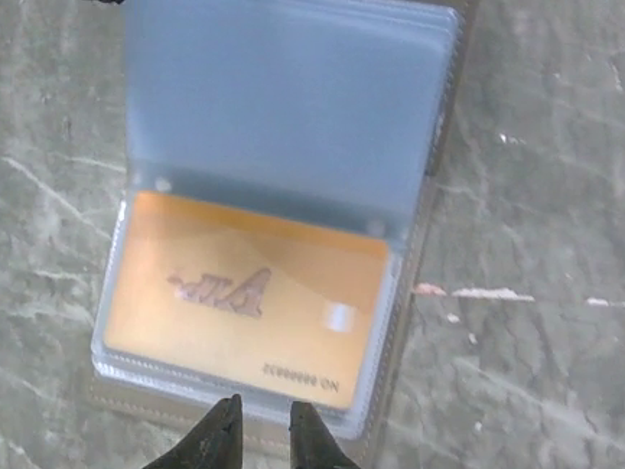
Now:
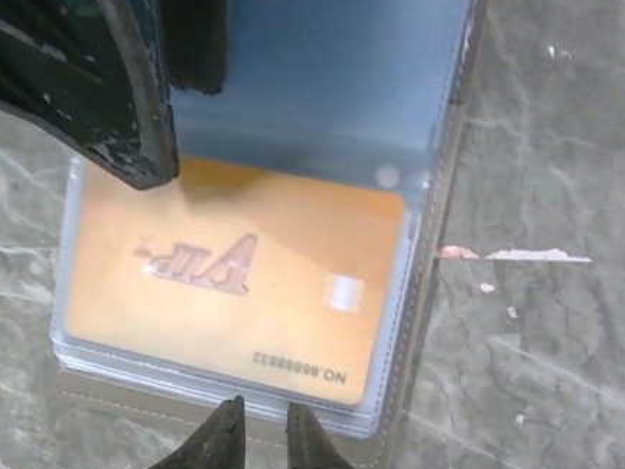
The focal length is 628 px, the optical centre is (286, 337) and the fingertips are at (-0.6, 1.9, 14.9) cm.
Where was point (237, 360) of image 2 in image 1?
[250, 370]
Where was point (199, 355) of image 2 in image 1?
[218, 366]
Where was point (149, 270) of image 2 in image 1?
[179, 294]
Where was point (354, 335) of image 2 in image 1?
[346, 352]
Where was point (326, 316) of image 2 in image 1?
[324, 335]
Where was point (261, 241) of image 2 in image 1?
[274, 274]
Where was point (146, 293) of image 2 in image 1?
[176, 313]
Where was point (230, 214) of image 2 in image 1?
[249, 251]
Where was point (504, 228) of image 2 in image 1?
[466, 271]
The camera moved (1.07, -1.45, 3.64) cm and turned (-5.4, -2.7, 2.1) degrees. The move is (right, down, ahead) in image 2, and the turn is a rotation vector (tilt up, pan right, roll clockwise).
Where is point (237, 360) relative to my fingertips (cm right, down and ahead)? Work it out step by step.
Match in image 1: (250, 370)
Lens distortion: small
Corrected for the turn = (250, 370) rotated by (5.4, 2.7, -2.1) degrees = (280, 312)
Parallax in y = 312 - 360 = -48 px
Pixels from centre = 312 - 337 = -25 px
Depth = (focal length * move down - pixels from centre * move ahead) / parallax = (628 * (-1.45) - (-25) * 3.64) / (-48) = (-910.6 - (-91)) / (-48) = -819.6 / (-48) = 17.1 cm
Right of the camera = (x - centre x) * depth / focal length = (237 - 286) * 17.1 / 628 = -1.3 cm
Down from the camera = (y - centre y) * depth / focal length = (360 - 337) * 17.1 / 628 = 0.6 cm
From the fingertips = (right, down, depth) - fingertips = (-1.3, 0.6, 17.1) - (-0.6, 1.9, 14.9) = (-0.7, -1.3, 2.2) cm
Between the fingers? no
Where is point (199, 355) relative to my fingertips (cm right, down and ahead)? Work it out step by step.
Match in image 1: (218, 366)
Lens distortion: small
Corrected for the turn = (218, 366) rotated by (5.4, 2.7, -2.1) degrees = (248, 309)
Parallax in x = 248 - 199 = 49 px
Pixels from centre = 248 - 286 = -38 px
Depth = (focal length * move right - pixels from centre * move ahead) / parallax = (628 * 1.07 - (-38) * 3.64) / 49 = (671.96 - (-138.32)) / 49 = 810.28 / 49 = 16.5 cm
Right of the camera = (x - centre x) * depth / focal length = (199 - 286) * 16.5 / 628 = -2.3 cm
Down from the camera = (y - centre y) * depth / focal length = (355 - 337) * 16.5 / 628 = 0.5 cm
From the fingertips = (right, down, depth) - fingertips = (-2.3, 0.5, 16.5) - (-0.6, 1.9, 14.9) = (-1.7, -1.4, 1.6) cm
Between the fingers? no
